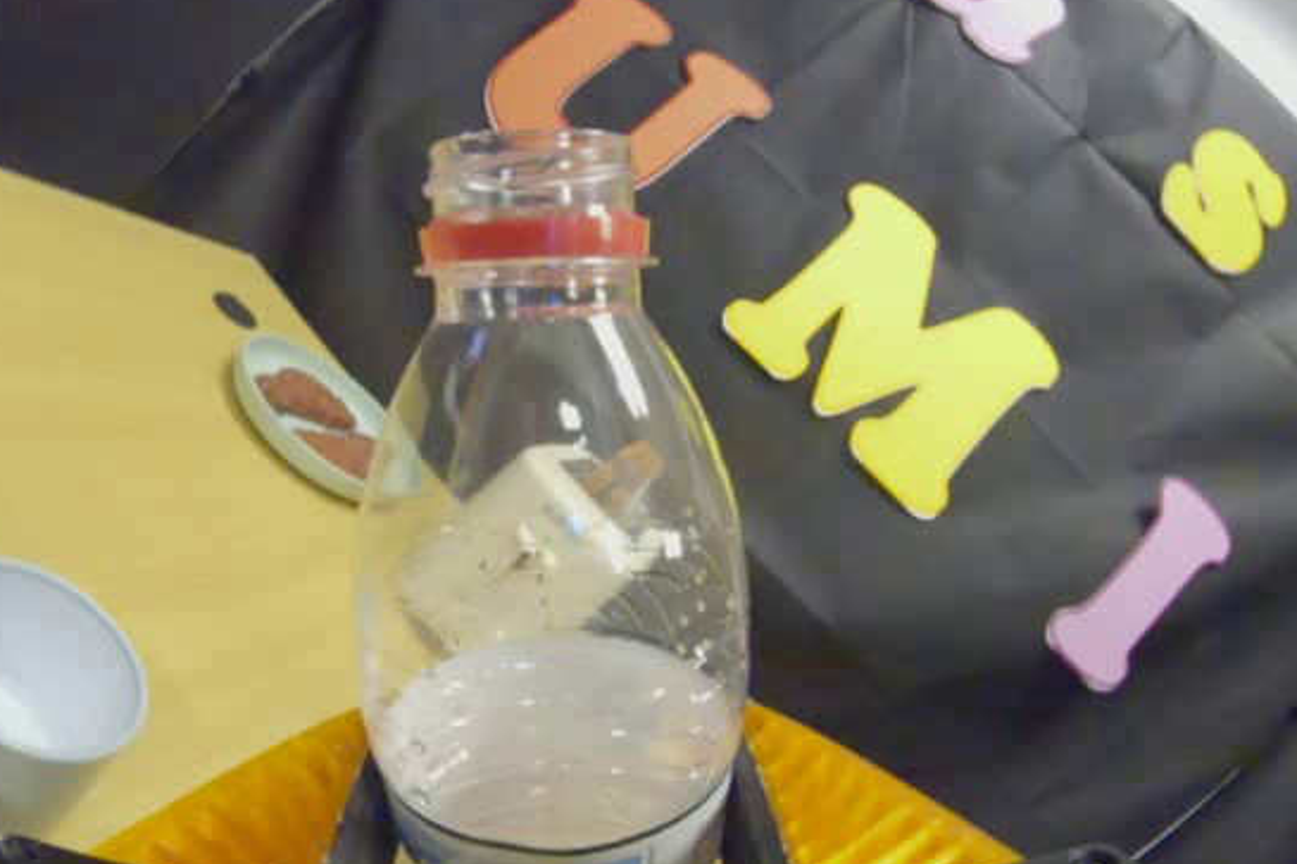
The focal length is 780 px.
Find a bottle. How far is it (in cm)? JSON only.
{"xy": [550, 570], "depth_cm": 9.4}
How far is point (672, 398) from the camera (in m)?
0.10
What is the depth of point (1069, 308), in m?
0.81
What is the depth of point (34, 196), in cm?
70.0
